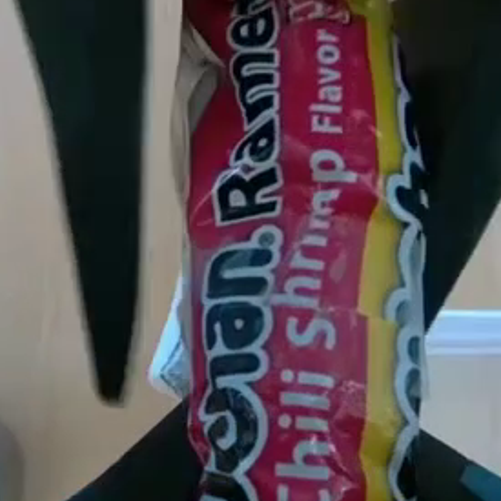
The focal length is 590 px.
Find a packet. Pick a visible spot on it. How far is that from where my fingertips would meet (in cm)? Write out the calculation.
Where the fingertips would meet: at (271, 407), depth ≈ 11.0 cm
Packet: at (297, 155), depth ≈ 7.3 cm
Ahead = object depth - fingertip depth = 7.3 - 11.0 = -3.7 cm
Right of the fingertips ≈ 0.0 cm
Down from the fingertips ≈ -3.7 cm
Straight-line distance = sqrt(ahead^2 + right^2 + down^2) = sqrt((-3.7)^2 + 0.0^2 + (-3.7)^2) = 5.2 cm
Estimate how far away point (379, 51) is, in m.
0.08
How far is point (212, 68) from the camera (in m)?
0.08
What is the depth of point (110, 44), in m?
0.07
